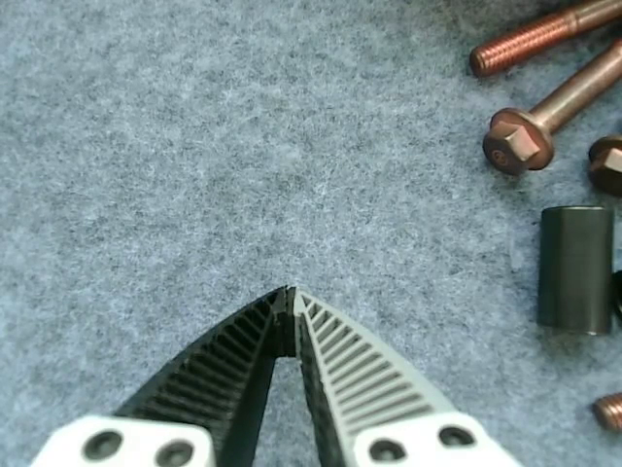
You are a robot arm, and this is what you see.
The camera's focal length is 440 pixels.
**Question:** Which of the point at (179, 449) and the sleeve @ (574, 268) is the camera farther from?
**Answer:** I think the sleeve @ (574, 268).

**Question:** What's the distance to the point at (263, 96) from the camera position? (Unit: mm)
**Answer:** About 137 millimetres.

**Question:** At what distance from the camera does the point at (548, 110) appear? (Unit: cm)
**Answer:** Approximately 12.2 centimetres.

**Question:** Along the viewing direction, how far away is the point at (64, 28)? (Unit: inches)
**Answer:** Depth: 5.5 inches.

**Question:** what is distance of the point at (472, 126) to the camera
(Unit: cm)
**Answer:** The point at (472, 126) sits about 13.5 centimetres away.

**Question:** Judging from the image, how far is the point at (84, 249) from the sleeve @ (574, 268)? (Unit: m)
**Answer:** 0.141 metres or so.

